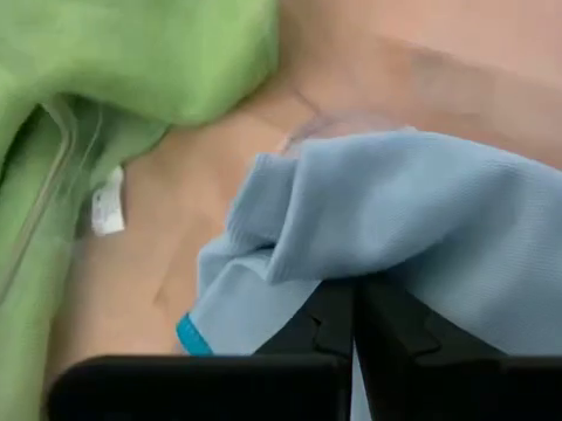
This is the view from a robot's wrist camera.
Depth reading at the spot at [41, 205]?
18.5 cm, roughly.
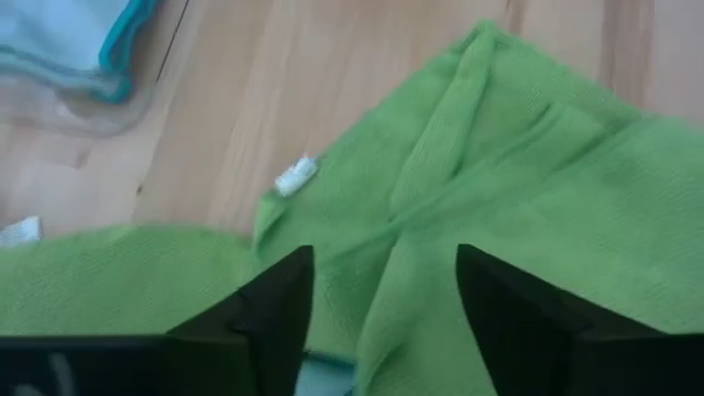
Depth reading at the spot at [158, 323]?
15.0 cm, roughly.
